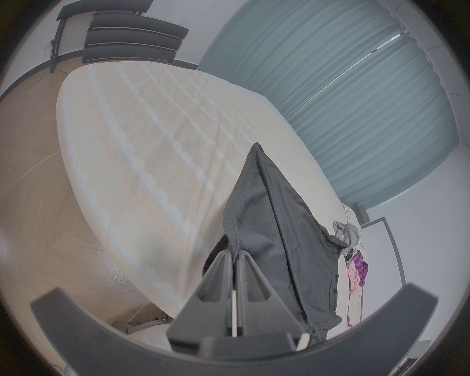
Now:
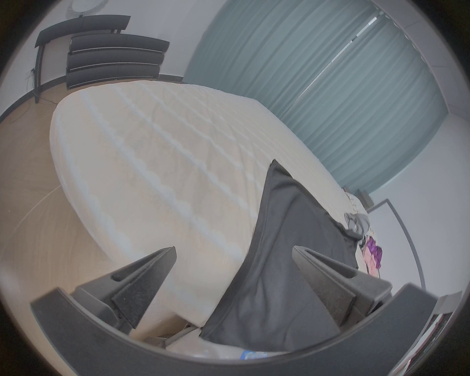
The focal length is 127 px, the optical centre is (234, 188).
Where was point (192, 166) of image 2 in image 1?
[160, 133]
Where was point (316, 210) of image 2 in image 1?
[296, 206]
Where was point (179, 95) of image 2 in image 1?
[175, 77]
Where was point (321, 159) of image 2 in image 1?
[322, 166]
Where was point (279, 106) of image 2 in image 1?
[287, 107]
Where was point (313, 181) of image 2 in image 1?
[303, 180]
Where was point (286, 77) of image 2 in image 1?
[298, 78]
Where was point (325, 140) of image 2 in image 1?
[329, 147]
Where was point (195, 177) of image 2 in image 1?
[158, 143]
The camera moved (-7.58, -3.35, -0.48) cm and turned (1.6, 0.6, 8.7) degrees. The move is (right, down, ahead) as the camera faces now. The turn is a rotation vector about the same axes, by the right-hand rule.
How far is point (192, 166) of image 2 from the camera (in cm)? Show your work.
In image 1: (160, 133)
Lens distortion: too large to triangulate
Depth by eye ~ 19.6 cm
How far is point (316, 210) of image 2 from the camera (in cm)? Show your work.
In image 1: (296, 206)
Lens distortion: too large to triangulate
Depth by eye ~ 36.8 cm
